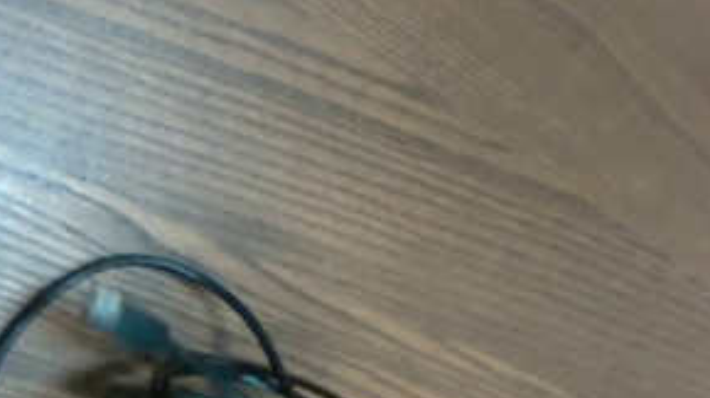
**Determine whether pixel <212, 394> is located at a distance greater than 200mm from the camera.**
yes

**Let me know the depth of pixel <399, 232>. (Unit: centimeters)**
43.1cm

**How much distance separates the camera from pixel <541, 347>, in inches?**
20.2in

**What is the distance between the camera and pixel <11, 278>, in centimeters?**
29.0cm

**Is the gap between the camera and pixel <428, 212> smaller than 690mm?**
yes

